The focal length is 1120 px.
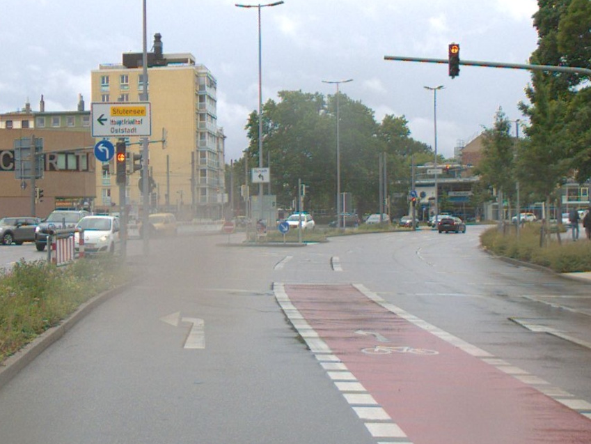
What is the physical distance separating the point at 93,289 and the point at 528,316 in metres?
7.40

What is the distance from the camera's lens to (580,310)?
64.8ft

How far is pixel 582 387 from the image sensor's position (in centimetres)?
1085

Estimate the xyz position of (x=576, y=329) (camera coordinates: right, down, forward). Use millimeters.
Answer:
(3960, 1454, 16577)

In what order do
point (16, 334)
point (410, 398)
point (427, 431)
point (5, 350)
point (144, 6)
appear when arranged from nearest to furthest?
point (427, 431) < point (410, 398) < point (5, 350) < point (16, 334) < point (144, 6)

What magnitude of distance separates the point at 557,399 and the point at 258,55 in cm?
5083

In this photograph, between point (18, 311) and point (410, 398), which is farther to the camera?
point (18, 311)

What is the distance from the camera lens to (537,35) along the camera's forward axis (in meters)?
70.8

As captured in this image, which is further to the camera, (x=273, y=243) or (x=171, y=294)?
(x=273, y=243)

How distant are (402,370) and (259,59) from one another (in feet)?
162

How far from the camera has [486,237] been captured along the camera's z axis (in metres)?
54.9

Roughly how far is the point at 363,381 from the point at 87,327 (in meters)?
5.52

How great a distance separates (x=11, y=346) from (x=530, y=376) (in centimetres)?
528

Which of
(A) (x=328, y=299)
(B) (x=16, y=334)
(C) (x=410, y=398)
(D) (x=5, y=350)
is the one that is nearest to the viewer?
(C) (x=410, y=398)

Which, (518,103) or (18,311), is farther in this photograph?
(518,103)

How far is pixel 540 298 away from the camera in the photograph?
73.8 feet

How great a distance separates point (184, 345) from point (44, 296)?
11.2 ft

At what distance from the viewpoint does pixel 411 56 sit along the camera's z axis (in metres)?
31.0

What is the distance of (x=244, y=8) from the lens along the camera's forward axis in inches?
2363

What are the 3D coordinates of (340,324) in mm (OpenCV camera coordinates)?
(629, 1418, 16493)

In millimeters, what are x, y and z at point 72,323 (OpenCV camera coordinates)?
(-2965, 1286, 14750)

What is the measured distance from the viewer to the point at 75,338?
44.8 feet

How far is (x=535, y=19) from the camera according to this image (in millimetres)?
71784
